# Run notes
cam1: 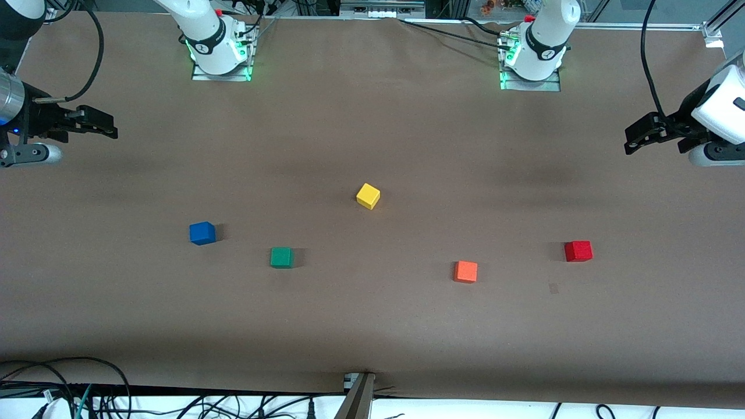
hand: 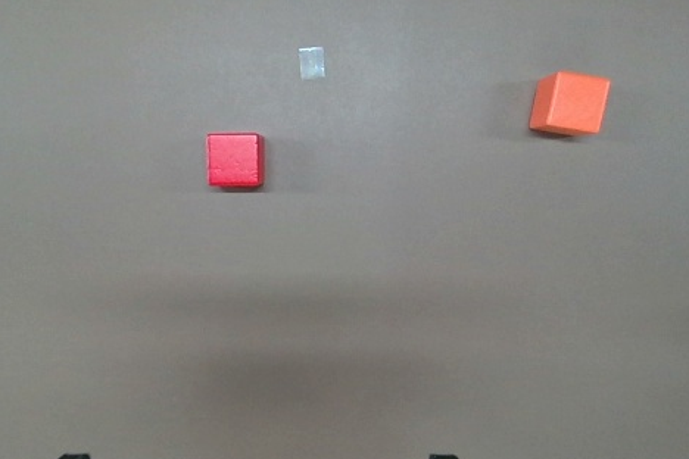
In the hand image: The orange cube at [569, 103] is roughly 65 millimetres across.
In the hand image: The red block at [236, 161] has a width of 54 millimetres.
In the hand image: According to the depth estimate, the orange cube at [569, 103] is 514 millimetres from the camera.
